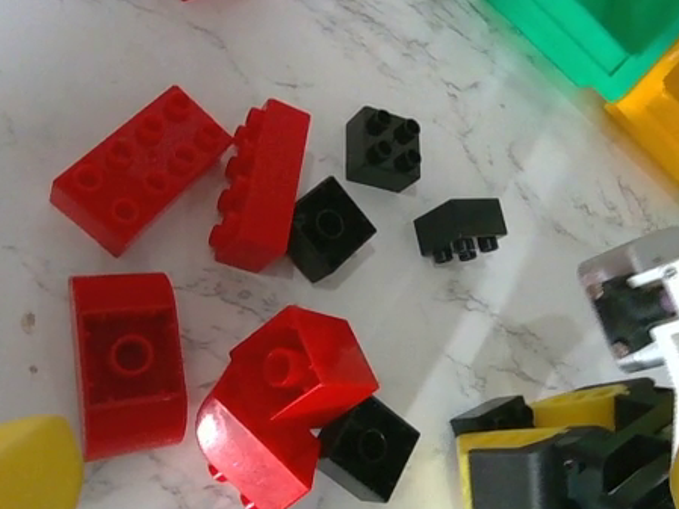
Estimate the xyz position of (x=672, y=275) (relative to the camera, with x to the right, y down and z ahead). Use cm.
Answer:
(9.9, 0.6, 17.0)

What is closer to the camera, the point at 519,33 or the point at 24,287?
the point at 24,287

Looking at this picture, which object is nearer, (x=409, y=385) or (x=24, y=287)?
(x=24, y=287)

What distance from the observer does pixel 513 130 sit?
358 mm

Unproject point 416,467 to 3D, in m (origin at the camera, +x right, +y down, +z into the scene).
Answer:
(0.034, 0.095, 0.260)

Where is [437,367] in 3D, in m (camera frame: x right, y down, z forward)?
(0.047, 0.054, 0.281)

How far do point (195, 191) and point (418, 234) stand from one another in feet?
0.364

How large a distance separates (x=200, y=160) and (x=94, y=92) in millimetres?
53

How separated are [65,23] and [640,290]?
0.237m

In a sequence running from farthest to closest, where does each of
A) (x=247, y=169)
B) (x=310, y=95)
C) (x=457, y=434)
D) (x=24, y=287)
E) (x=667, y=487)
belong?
(x=310, y=95)
(x=457, y=434)
(x=247, y=169)
(x=24, y=287)
(x=667, y=487)

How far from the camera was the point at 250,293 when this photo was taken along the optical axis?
248 millimetres

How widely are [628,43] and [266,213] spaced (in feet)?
0.967

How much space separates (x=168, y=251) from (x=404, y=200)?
122 mm

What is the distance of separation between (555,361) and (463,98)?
0.523 ft

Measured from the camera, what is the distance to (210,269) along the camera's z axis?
24.3 centimetres

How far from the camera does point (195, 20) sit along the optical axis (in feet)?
0.899

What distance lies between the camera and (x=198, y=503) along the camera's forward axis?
0.214 meters

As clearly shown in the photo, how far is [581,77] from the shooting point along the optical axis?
37.7 centimetres

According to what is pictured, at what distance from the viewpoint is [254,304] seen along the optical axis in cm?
24.7

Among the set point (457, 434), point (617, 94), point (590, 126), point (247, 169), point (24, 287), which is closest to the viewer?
point (24, 287)

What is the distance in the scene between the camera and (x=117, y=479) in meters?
0.205

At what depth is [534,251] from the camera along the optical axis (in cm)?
33.6

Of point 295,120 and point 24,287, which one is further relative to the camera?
point 295,120
